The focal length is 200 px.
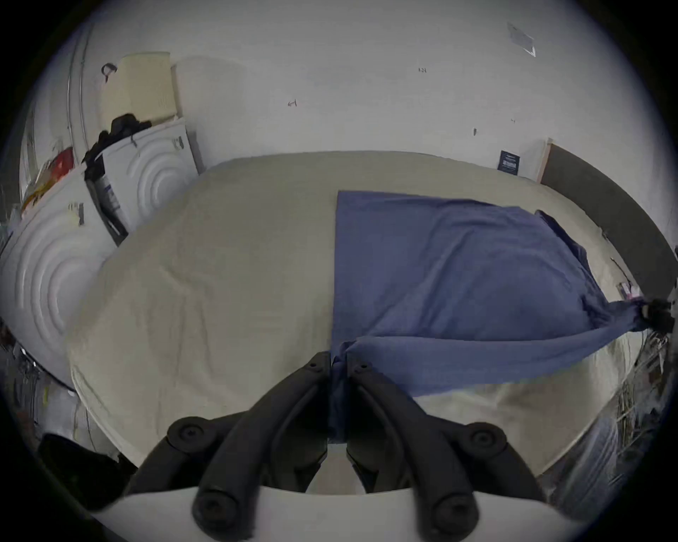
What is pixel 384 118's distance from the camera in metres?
0.79

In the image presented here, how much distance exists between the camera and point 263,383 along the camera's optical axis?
0.17 meters

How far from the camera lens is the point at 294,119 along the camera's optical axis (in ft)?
2.67

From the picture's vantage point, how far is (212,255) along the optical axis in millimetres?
301

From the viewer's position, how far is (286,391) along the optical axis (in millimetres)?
71

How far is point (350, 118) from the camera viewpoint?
804 millimetres

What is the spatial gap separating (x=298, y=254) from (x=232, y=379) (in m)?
0.19

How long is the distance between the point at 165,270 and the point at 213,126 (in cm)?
105.2

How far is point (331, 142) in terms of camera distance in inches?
35.42

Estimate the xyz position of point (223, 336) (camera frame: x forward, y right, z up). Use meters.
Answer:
(0.199, -0.134, -0.075)

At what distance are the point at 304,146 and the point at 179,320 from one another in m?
1.02

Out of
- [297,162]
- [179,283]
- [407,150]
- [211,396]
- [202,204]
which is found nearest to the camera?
[211,396]

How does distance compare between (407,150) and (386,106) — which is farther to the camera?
(407,150)

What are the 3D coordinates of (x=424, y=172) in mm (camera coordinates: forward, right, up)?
(584, 286, 336)

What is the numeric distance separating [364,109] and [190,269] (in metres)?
1.01

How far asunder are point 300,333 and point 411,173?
59.2cm

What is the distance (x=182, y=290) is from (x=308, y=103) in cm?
100.5

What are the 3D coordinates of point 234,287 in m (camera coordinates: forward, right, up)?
(0.251, -0.144, -0.021)

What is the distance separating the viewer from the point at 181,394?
5.72 inches

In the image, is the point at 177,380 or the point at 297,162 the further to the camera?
the point at 297,162

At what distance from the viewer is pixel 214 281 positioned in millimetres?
260

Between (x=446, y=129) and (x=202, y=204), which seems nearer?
(x=202, y=204)

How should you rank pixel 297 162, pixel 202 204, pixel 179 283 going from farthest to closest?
pixel 297 162, pixel 202 204, pixel 179 283
